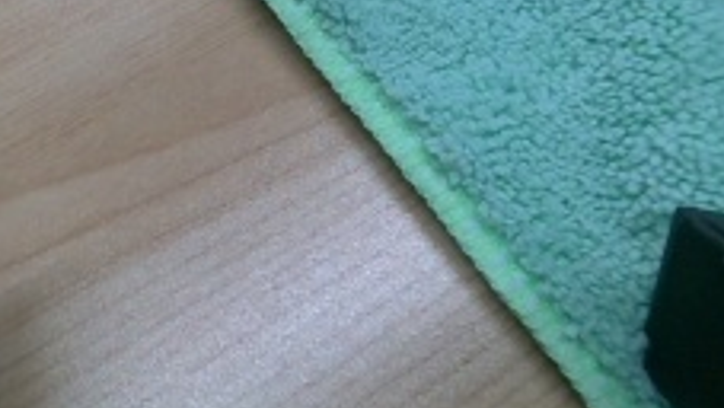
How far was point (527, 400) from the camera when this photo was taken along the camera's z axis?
98mm

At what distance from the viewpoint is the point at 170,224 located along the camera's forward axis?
4.06 inches

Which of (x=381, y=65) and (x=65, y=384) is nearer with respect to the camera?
(x=65, y=384)

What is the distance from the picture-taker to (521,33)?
122 mm

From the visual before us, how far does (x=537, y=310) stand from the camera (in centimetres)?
10.3

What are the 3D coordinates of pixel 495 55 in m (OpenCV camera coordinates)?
(0.022, -0.025, 0.122)

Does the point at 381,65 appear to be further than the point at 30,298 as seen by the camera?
Yes

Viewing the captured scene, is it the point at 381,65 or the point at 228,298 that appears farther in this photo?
the point at 381,65

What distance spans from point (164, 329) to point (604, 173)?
0.215ft

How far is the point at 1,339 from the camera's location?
0.092 m

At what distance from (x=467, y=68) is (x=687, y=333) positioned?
0.056m

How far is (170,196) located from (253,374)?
0.031 meters

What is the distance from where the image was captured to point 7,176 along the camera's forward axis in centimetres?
10.4

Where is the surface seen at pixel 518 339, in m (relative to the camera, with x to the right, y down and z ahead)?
(0.022, 0.020, 0.102)

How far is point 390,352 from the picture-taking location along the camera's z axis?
0.099 meters

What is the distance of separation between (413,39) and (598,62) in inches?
1.17

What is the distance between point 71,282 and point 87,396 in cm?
1.8

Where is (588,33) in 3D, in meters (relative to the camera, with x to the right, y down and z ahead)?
(0.034, -0.026, 0.113)

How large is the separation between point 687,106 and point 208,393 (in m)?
0.080

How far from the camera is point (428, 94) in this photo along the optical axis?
0.118m

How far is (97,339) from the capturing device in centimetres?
9.4
